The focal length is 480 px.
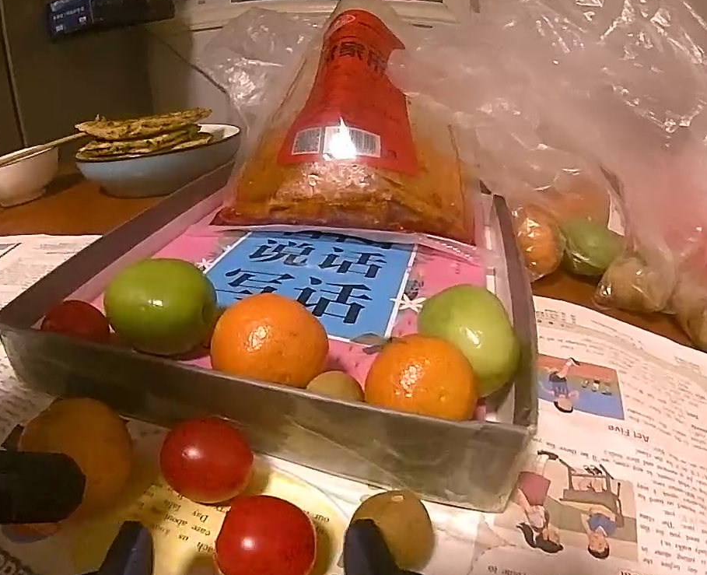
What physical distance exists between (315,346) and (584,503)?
0.393 feet

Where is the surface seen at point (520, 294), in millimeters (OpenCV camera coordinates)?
(82, 0, 225)

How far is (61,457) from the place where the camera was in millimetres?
99

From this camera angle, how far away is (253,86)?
483mm

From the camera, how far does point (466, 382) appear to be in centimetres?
15.0

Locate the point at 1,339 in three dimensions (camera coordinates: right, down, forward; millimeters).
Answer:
(-157, 15, 173)

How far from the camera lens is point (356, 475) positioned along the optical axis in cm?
15.5

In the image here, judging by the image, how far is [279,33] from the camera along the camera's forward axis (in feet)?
1.696

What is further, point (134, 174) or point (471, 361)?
point (134, 174)

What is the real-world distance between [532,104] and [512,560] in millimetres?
276

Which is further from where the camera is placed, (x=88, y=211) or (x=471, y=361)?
(x=88, y=211)

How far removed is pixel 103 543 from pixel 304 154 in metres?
0.269

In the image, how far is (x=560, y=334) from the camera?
0.259 meters

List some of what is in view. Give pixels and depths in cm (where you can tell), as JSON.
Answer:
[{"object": "grey tray", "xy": [280, 421], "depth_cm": 14.8}, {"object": "small yellow-green fruit", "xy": [394, 527]}]

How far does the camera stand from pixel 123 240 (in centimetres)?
26.8

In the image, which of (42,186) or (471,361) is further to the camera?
(42,186)

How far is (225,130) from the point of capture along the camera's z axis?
1.791 ft

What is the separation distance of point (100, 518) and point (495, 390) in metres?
0.153
